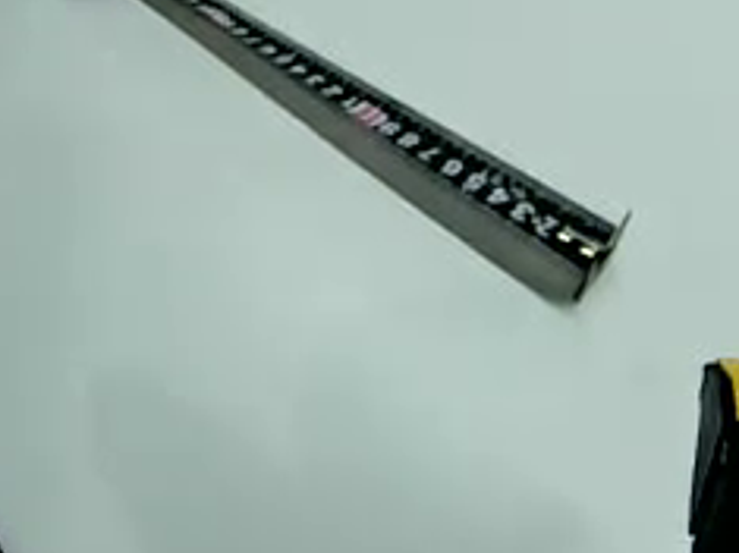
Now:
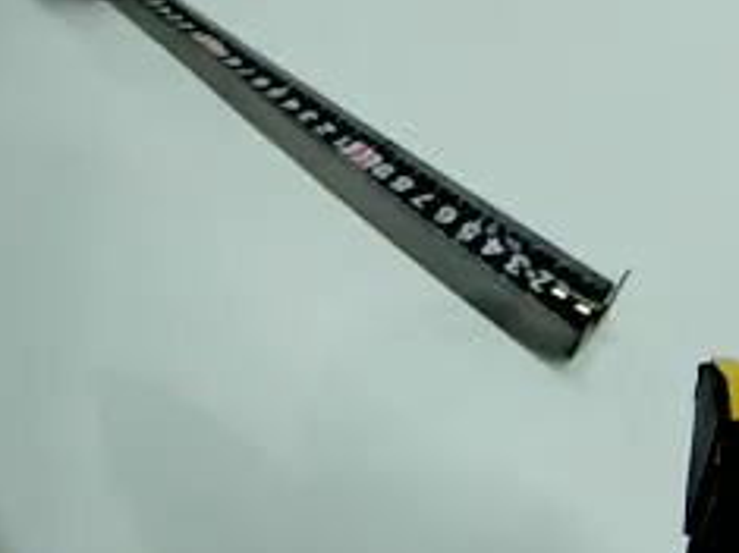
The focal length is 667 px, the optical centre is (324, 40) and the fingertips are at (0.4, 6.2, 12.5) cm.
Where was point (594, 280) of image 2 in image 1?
[597, 224]
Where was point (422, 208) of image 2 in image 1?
[429, 162]
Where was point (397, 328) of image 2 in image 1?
[399, 292]
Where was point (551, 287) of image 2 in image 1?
[557, 231]
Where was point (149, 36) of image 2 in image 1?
[155, 11]
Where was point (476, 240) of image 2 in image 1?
[482, 190]
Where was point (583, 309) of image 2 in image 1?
[587, 252]
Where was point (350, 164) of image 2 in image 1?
[357, 123]
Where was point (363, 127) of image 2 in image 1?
[368, 88]
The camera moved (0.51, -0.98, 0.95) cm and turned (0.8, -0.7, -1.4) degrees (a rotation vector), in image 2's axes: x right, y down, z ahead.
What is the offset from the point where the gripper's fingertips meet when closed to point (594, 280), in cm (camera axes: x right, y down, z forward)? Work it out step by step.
In image 1: (597, 224)
Lens distortion: too large to triangulate
Estimated depth ≈ 18.4 cm
Right of the camera ≈ 8.3 cm
Down from the camera ≈ 7.4 cm
Offset = (right, down, depth) − fingertips = (8.3, 7.4, 18.4) − (0.4, 6.2, 12.5) = (7.9, 1.2, 5.9) cm
Between the fingers? no
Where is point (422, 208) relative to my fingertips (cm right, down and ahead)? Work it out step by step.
In image 1: (429, 162)
Lens distortion: too large to triangulate
Estimated depth ≈ 21.6 cm
Right of the camera ≈ 3.3 cm
Down from the camera ≈ 5.6 cm
Offset = (right, down, depth) − fingertips = (3.3, 5.6, 21.6) − (0.4, 6.2, 12.5) = (2.9, -0.6, 9.1) cm
Between the fingers? no
